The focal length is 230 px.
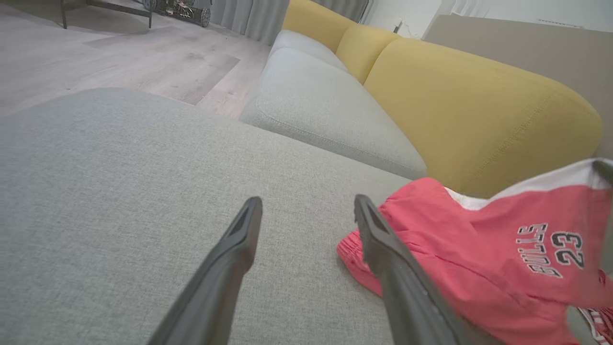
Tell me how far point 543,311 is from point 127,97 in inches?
21.08

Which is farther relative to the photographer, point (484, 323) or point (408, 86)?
point (408, 86)

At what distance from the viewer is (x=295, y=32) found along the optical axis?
2.488 m

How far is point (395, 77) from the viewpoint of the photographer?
1.144 meters

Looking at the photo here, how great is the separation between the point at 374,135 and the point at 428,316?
64.1cm

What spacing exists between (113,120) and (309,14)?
2.725m

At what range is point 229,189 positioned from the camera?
24.4 cm

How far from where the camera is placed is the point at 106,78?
101.4 centimetres

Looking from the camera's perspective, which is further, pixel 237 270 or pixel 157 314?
pixel 157 314

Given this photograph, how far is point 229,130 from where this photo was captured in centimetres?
35.2

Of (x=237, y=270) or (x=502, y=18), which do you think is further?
(x=502, y=18)

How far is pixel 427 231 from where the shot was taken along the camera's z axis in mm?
232

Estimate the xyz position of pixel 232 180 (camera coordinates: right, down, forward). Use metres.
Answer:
(-0.081, -0.003, 0.257)

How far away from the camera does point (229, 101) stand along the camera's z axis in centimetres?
132.1

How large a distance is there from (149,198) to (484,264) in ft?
0.980

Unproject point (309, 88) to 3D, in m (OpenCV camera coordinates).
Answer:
(0.008, -0.306, 0.755)

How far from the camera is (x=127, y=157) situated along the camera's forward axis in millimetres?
230
